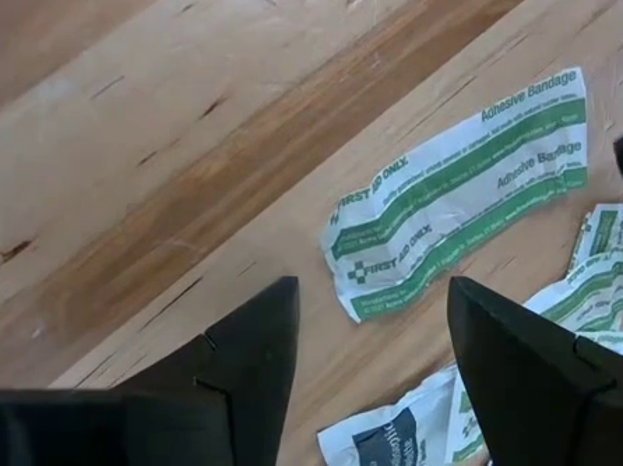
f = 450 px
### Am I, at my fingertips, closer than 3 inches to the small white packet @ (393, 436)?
Yes

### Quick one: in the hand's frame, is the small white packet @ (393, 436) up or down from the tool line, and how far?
2.2 inches down

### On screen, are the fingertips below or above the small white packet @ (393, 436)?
Above

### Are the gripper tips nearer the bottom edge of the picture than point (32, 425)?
No

